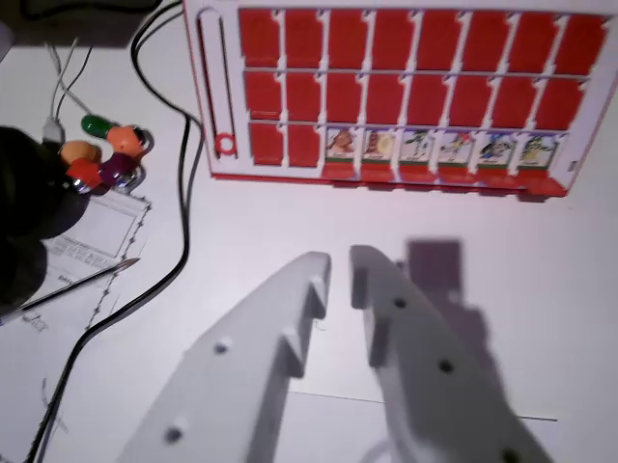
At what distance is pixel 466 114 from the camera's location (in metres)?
0.259

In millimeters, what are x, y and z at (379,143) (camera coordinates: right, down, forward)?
(58, -64, 279)

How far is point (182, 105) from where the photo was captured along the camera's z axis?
332 mm

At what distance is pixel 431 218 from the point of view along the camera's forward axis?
29.3cm

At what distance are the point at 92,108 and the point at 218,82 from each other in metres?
0.168

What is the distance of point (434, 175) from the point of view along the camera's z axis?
285 millimetres

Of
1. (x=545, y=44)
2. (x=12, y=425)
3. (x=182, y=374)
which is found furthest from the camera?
(x=12, y=425)

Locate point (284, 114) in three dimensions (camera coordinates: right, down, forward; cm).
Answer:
(-2.1, -8.5, 26.9)

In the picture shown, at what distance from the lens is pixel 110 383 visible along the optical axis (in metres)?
0.275

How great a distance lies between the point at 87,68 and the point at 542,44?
1.349 ft

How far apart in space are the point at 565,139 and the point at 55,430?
469 mm

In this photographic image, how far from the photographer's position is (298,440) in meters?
0.256

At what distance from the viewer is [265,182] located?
0.309 meters

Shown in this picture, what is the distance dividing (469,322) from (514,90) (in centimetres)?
18.2

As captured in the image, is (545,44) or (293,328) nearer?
(293,328)

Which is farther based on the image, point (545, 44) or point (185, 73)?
point (185, 73)

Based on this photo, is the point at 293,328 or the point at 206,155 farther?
the point at 206,155

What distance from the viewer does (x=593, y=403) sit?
25.2 cm

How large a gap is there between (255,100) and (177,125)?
107 mm

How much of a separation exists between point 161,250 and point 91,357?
0.103m

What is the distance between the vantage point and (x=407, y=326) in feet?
0.227

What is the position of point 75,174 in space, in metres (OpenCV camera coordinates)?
(-0.206, -0.040, 0.295)

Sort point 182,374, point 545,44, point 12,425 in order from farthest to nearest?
point 12,425
point 545,44
point 182,374
